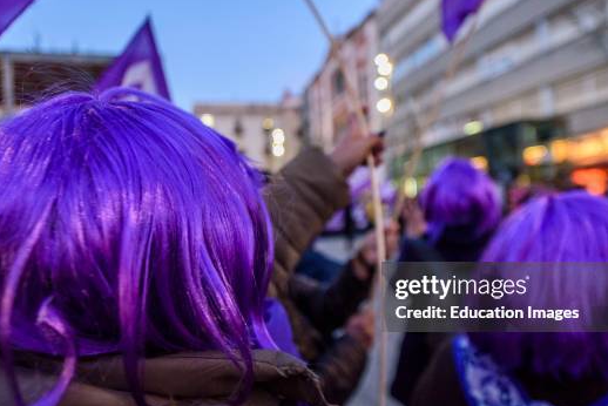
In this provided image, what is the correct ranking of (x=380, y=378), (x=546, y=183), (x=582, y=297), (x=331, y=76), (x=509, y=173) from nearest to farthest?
1. (x=582, y=297)
2. (x=380, y=378)
3. (x=546, y=183)
4. (x=509, y=173)
5. (x=331, y=76)

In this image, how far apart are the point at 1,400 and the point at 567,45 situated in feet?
73.8

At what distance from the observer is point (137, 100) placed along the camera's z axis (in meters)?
0.76

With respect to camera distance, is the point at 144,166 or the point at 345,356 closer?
the point at 144,166

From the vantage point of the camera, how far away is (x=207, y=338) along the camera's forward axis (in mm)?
600

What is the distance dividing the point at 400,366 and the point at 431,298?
140 centimetres

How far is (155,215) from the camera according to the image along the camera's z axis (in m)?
0.58

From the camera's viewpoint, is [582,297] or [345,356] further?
[345,356]

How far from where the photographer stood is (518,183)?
13053 millimetres

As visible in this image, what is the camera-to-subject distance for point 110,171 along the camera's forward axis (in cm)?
58

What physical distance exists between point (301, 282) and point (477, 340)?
1042 mm

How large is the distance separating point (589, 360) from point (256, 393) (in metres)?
0.72

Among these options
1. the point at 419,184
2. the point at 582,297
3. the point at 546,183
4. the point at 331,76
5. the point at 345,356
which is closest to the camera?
the point at 582,297

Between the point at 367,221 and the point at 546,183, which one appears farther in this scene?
the point at 367,221

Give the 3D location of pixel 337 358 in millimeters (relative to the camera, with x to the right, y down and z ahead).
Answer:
(94, 436, 1511)

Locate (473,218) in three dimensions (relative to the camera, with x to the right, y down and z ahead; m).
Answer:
(0.75, 0.07, 2.38)

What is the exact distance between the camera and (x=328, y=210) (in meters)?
1.32

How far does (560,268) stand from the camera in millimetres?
1008

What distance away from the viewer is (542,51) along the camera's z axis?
69.8 feet

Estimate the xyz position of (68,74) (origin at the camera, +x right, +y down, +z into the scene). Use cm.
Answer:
(-35, -19, 81)

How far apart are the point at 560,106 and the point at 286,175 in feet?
73.3

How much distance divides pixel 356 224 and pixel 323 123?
77.6ft

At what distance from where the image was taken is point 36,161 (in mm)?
582
